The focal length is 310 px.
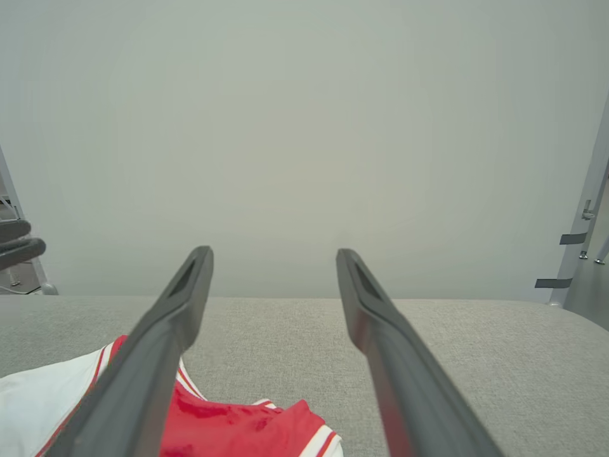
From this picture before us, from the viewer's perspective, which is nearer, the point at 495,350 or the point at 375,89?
the point at 495,350

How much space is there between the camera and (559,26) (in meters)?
0.493

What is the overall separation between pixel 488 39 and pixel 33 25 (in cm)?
81.7

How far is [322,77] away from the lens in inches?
21.23

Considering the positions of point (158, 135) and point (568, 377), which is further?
point (158, 135)

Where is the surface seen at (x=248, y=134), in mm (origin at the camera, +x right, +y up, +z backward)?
(-106, 177, -582)

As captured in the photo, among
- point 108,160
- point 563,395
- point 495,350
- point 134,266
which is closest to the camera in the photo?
point 563,395

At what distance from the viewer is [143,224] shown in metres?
0.666

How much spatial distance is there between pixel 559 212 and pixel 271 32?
0.597 metres

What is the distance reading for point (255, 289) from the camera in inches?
27.71

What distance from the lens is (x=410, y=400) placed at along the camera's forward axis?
0.210ft

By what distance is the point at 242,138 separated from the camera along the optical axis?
585 millimetres

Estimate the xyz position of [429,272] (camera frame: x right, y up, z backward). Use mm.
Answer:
(245, -88, -659)

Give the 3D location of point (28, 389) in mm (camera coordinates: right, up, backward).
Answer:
(-282, -167, -279)

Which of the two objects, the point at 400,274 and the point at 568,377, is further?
the point at 400,274

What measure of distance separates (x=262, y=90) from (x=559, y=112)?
1.599ft

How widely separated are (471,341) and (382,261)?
28.5 centimetres

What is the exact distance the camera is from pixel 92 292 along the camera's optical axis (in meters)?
0.746

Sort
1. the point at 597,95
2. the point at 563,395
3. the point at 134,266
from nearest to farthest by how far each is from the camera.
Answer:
the point at 563,395 < the point at 597,95 < the point at 134,266

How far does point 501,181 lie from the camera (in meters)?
0.589

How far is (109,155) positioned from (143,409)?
0.701 metres

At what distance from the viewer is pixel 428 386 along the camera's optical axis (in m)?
0.065

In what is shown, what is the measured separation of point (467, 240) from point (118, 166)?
0.720 m
